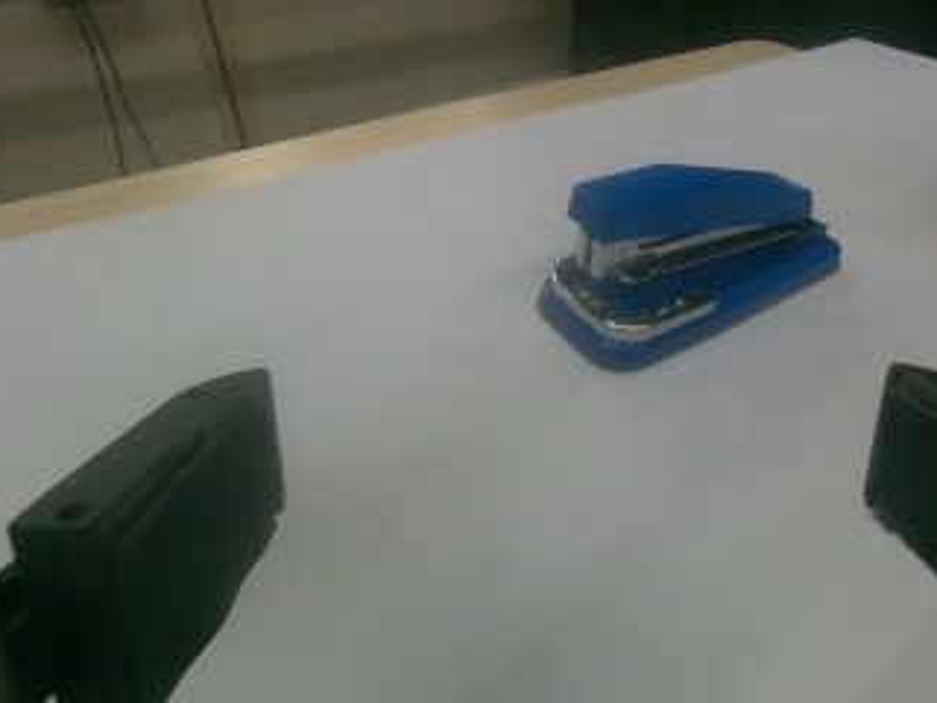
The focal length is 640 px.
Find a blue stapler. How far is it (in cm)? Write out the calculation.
Position in the image: (704, 241)
Opposite edges: (544, 310), (792, 185)
Size in the image = sqrt((792 - 544)**2 + (310 - 185)**2) = 278 px
Physical size ~ 11.3 cm
Distance from the camera = focal length * physical size / size in the image = 640 * 11.3 / 278 = 26.0 cm
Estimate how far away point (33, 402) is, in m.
0.219
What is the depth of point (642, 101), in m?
0.434
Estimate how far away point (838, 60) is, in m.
0.498
